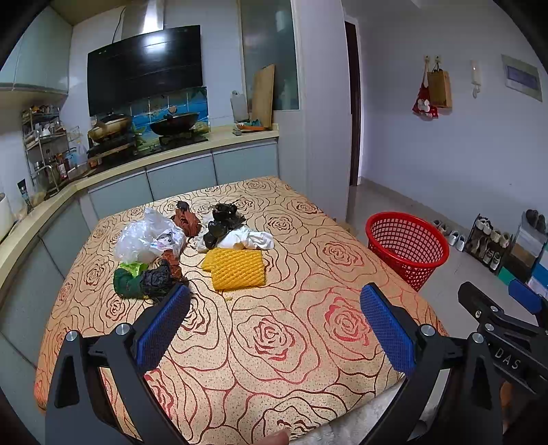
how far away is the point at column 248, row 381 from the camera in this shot 17.9 cm.
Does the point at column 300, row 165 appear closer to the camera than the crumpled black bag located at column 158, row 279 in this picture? No.
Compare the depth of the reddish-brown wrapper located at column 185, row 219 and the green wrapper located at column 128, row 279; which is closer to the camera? The green wrapper.
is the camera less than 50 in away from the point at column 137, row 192 Yes.
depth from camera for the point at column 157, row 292 25.0 cm.
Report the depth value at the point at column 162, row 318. 7.5 cm.
